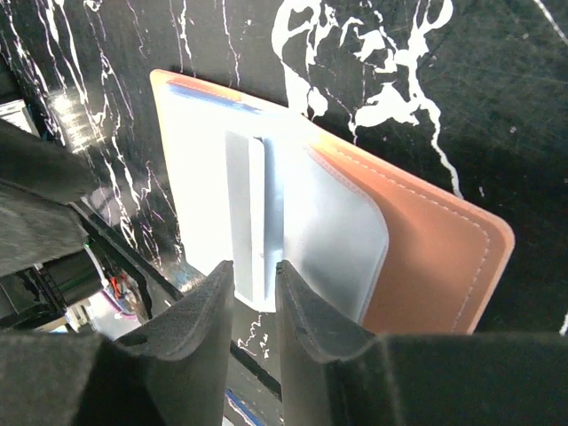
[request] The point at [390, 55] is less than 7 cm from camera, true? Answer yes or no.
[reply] No
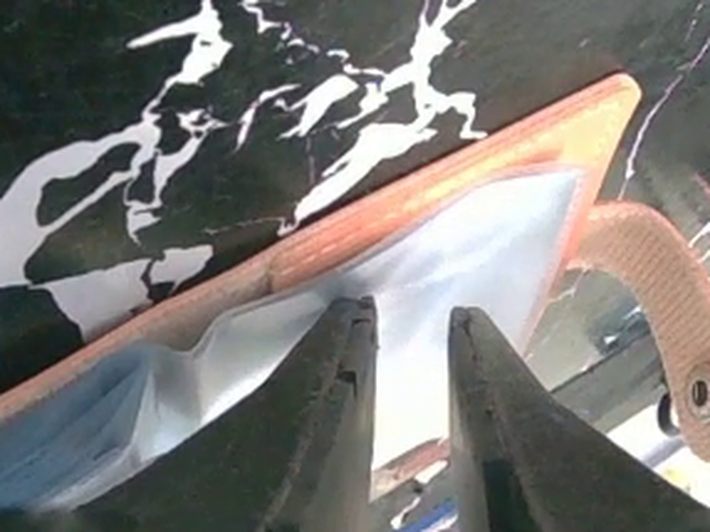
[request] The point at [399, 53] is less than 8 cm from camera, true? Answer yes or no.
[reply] No
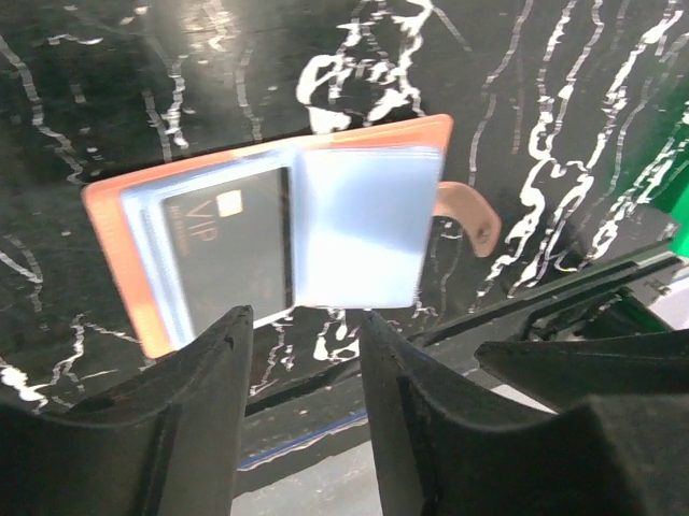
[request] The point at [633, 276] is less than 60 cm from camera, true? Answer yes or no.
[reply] Yes
